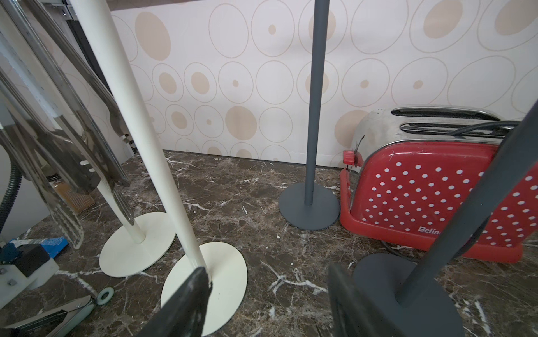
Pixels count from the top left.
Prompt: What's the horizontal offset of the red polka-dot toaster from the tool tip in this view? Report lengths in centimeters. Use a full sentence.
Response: The side offset from the fingertips to the red polka-dot toaster works out to 21.4 cm to the right.

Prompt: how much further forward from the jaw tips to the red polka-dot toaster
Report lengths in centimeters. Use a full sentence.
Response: The forward offset of the red polka-dot toaster from the gripper's fingertips along the tool axis is 17.5 cm.

